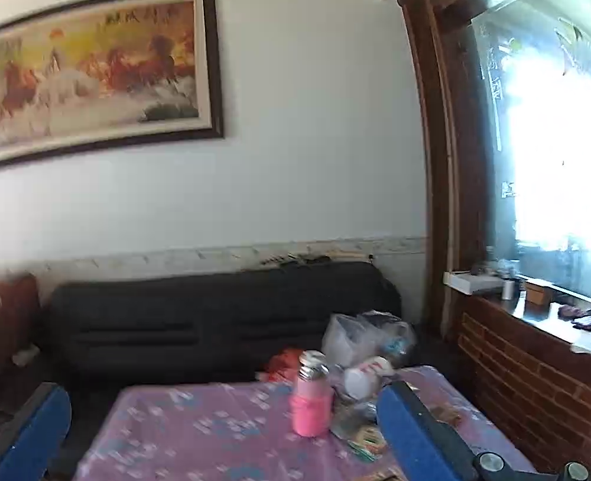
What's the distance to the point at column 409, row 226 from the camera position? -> Close to 215 cm.
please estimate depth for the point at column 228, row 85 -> Looks like 183 cm.
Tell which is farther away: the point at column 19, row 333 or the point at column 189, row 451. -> The point at column 19, row 333 is deeper.
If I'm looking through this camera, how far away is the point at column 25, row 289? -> Maybe 151 cm.
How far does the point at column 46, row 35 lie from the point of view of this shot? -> The camera is 153 cm from the point at column 46, row 35.
